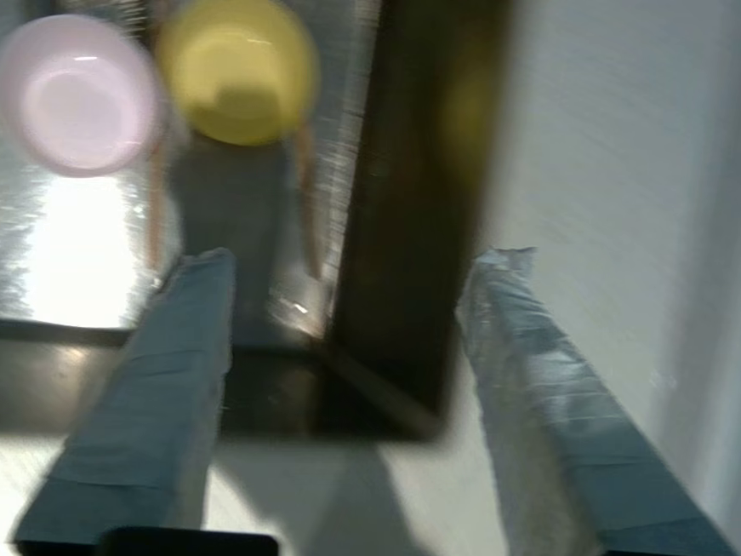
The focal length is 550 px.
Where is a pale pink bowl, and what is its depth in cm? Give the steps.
Pixel: (78, 94)
Endpoints: (0, 119), (153, 71)
Size in the image = √((153 - 0)² + (119 - 71)²) = 160 px
Actual size ≈ 13.1 cm
Depth = focal length · actual size / size in the image = 550 · 13.1 / 160 = 45.0 cm
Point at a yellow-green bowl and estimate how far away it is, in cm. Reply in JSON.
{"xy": [237, 71], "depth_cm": 47.0}
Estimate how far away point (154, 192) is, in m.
0.481
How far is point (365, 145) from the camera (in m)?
0.498
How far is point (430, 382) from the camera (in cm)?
36.4
